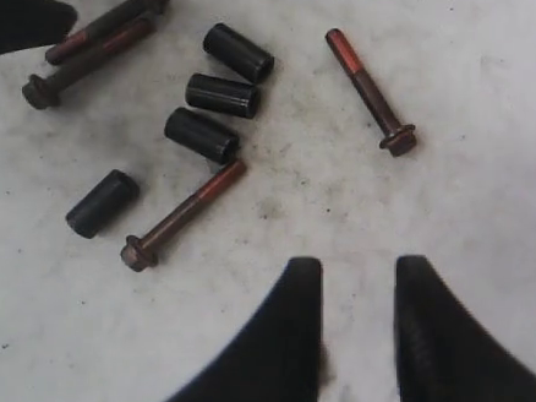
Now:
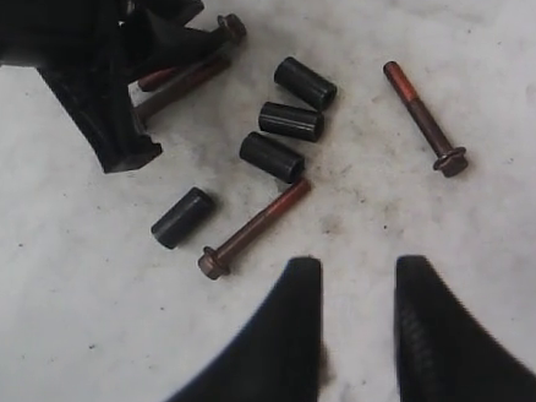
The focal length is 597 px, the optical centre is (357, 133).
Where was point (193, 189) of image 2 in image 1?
[114, 172]
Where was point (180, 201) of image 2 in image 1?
[99, 185]
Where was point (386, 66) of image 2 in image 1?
[328, 34]
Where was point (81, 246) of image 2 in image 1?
out of view
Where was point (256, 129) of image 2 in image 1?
[183, 104]
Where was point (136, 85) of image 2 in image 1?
[44, 56]
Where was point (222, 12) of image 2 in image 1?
out of view
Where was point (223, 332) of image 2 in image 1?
[151, 328]
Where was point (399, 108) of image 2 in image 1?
[343, 81]
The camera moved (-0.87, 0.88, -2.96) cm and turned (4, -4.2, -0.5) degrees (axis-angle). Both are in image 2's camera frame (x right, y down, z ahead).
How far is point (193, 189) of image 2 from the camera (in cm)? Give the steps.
Match in image 1: (114, 172)
Lens distortion: small
Corrected for the turn = (114, 172) rotated by (-4, 4.2, 0.5) degrees = (162, 211)
Shift in x = 162 - 193 = -31 px
Pixels from centre = 162 - 357 = -195 px
Depth = (focal length · move right - pixels from centre · move ahead) / shift = (597 · (-0.87) - (-195) · (-2.96)) / (-31) = (-519.39 - 577.2) / (-31) = -1096.59 / (-31) = 35.4 cm
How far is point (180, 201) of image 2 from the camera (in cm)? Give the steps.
Match in image 1: (99, 185)
Lens distortion: small
Corrected for the turn = (99, 185) rotated by (-4, 4.2, 0.5) degrees = (147, 223)
Shift in x = 147 - 180 = -33 px
Pixels from centre = 147 - 357 = -210 px
Depth = (focal length · move right - pixels from centre · move ahead) / shift = (597 · (-0.87) - (-210) · (-2.96)) / (-33) = (-519.39 - 621.6) / (-33) = -1140.99 / (-33) = 34.6 cm
